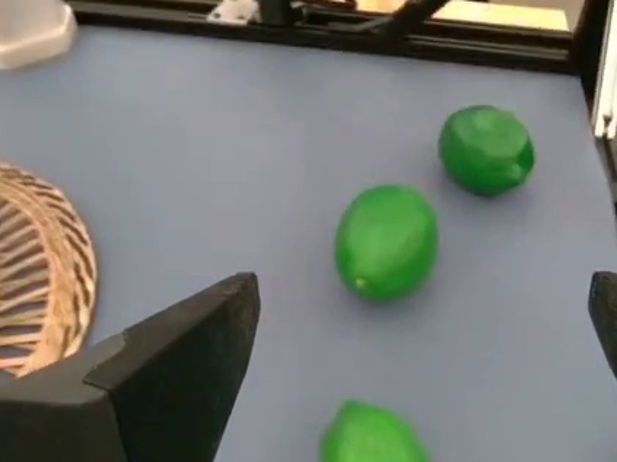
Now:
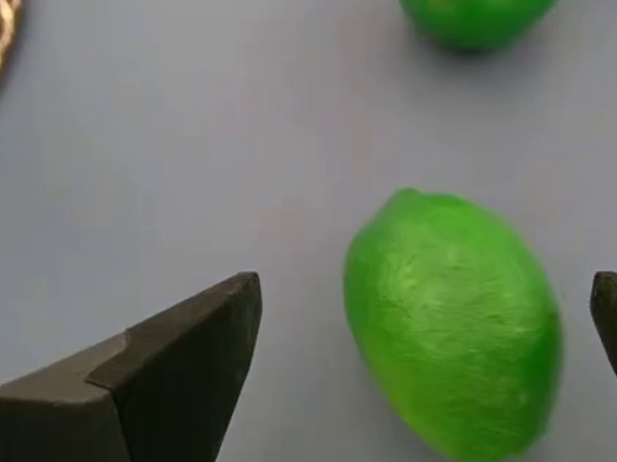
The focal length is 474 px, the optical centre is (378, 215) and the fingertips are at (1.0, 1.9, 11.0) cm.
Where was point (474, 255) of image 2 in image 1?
[384, 442]
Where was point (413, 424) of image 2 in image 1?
out of view
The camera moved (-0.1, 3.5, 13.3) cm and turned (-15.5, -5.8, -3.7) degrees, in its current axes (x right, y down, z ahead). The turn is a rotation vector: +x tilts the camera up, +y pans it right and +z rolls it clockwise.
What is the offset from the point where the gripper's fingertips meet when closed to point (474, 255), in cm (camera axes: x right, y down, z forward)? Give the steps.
In image 1: (384, 442)
Lens distortion: small
With the camera's turn undone = (384, 442) rotated by (15.5, 5.8, 3.7) degrees = (420, 301)
Shift in x = 420 - 474 = -54 px
Pixels from centre = 420 - 378 = 42 px
Depth = (focal length * move right - pixels from centre * move ahead) / shift = (474 * (-0.1) - 42 * 13.3) / (-54) = (-47.4 - 558.6) / (-54) = -606 / (-54) = 11.2 cm
Right of the camera = (x - centre x) * depth / focal length = (474 - 378) * 11.2 / 474 = 2.3 cm
Down from the camera = (y - centre y) * depth / focal length = (255 - 215) * 11.2 / 474 = 0.9 cm
From the fingertips = (right, down, depth) - fingertips = (2.3, 0.9, 11.2) - (1.0, 1.9, 11.0) = (1.3, -1.0, 0.2) cm
Between the fingers? maybe
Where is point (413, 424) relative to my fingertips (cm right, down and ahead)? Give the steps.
In image 1: out of view, so can't triangulate
Estimated depth ~ 10.8 cm
Right of the camera = (x - centre x) * depth / focal length = (413 - 378) * 10.8 / 474 = 0.8 cm
Down from the camera = (y - centre y) * depth / focal length = (424 - 215) * 10.8 / 474 = 4.8 cm
From the fingertips = (right, down, depth) - fingertips = (0.8, 4.8, 10.8) - (1.0, 1.9, 11.0) = (-0.2, 2.9, -0.2) cm
Between the fingers? no
